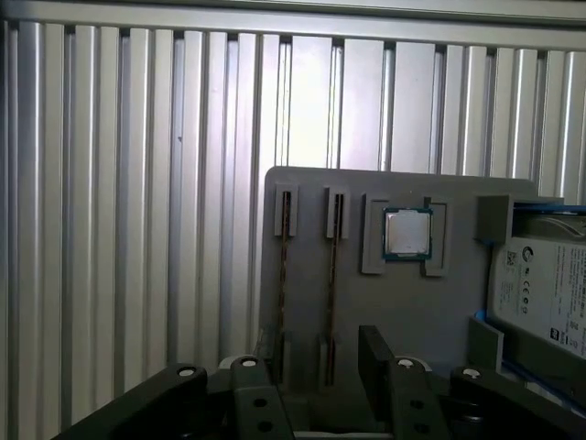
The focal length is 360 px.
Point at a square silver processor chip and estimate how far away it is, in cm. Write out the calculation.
Pixel: (407, 226)
Opposite edges: (407, 209), (407, 256)
Size in the image = 256 - 209 = 47 px
Real size: about 3.4 cm
Depth = focal length * real size / size in the image = 360 * 3.4 / 47 = 26.0 cm
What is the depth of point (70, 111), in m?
0.272
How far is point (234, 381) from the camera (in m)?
0.100
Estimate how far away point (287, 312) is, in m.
0.273
